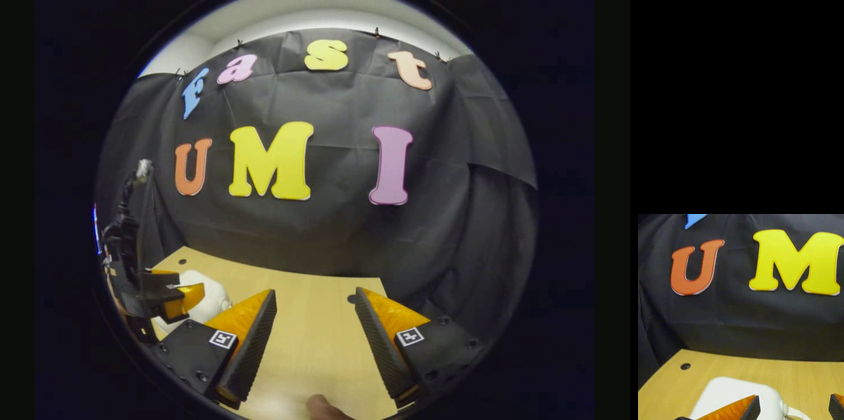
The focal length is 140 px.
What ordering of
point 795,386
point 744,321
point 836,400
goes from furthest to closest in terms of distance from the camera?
point 744,321 > point 795,386 > point 836,400

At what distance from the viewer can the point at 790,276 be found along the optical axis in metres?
0.464

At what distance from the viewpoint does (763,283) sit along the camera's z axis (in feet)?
1.661

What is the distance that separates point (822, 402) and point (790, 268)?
542 millimetres

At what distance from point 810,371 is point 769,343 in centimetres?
21.5

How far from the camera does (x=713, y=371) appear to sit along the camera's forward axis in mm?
547

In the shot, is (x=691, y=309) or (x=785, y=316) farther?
(x=691, y=309)

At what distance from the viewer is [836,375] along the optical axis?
16.17 inches

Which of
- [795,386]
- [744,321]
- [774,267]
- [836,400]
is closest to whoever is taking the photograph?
[836,400]

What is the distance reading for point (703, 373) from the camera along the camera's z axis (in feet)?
1.764

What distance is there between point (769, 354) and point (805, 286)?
0.355m

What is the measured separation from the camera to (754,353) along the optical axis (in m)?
0.604

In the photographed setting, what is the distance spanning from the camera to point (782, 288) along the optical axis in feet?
1.608

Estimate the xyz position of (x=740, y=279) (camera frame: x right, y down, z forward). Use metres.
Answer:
(-0.013, -0.164, 0.536)

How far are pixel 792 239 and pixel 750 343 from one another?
509 millimetres

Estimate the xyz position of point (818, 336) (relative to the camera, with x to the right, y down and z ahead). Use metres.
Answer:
(0.305, 0.082, 0.482)

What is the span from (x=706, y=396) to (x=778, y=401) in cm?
15.6

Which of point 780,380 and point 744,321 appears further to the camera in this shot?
point 744,321

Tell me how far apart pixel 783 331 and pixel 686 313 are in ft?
1.546

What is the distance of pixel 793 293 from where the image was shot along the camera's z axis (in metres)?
0.479

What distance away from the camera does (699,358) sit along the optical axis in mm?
654

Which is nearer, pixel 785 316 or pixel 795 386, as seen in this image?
pixel 795 386

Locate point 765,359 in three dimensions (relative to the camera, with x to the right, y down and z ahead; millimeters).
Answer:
(103, 216, 598)
